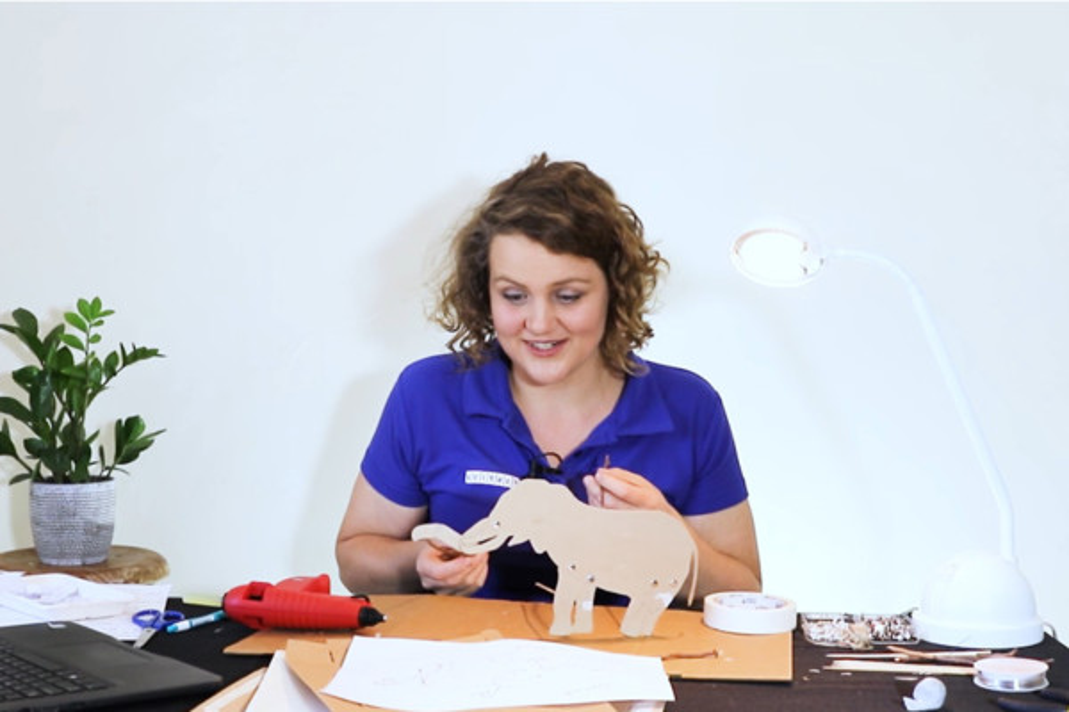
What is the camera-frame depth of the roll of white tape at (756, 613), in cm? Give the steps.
Edge pixels: (702, 610), (798, 613)
Physical size across the line of sight ≈ 11.5 cm
Size in pixels = sqrt((798 - 702)^2 + (613 - 610)^2) = 96 px
Focal length ≈ 1370 px
Distance from the camera = focal length * physical size / size in pixels = 1370 * 11.5 / 96 = 164.1 cm
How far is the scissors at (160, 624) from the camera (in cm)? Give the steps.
Edge pixels: (133, 644), (181, 612)
Physical size across the line of sight ≈ 7.0 cm
Size in pixels = sqrt((181 - 133)^2 + (644 - 612)^2) = 58 px
Distance from the camera = focal length * physical size / size in pixels = 1370 * 7.0 / 58 = 165.3 cm
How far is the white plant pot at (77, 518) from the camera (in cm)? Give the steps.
Edge pixels: (29, 519), (115, 519)
Physical size across the line of sight ≈ 16.1 cm
Size in pixels = 115 - 29 = 86 px
Distance from the camera = focal length * physical size / size in pixels = 1370 * 16.1 / 86 = 256.5 cm
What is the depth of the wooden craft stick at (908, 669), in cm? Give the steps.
Edge pixels: (826, 665), (974, 671)
Physical size across the line of sight ≈ 16.2 cm
Size in pixels = sqrt((974 - 826)^2 + (671 - 665)^2) = 148 px
Distance from the camera = focal length * physical size / size in pixels = 1370 * 16.2 / 148 = 150.0 cm
